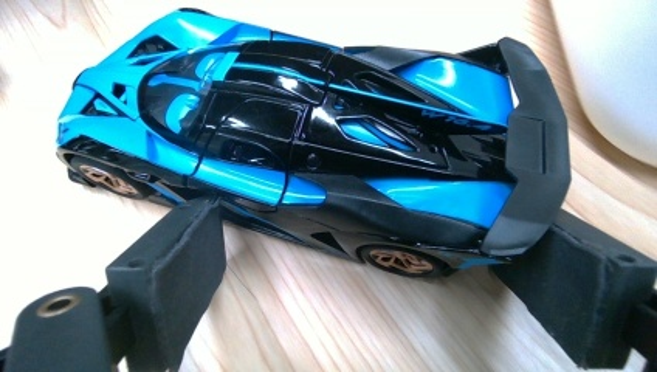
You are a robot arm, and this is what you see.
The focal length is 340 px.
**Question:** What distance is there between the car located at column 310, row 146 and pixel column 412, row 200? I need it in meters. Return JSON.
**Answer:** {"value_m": 0.03}

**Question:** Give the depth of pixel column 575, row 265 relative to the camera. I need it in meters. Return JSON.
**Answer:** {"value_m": 0.07}

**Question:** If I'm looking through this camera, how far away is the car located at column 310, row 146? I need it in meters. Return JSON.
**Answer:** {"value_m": 0.08}

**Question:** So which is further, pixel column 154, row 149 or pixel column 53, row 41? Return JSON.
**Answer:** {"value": "pixel column 53, row 41"}

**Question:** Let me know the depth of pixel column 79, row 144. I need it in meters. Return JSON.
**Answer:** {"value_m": 0.09}

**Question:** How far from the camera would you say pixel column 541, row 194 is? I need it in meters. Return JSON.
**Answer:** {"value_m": 0.07}

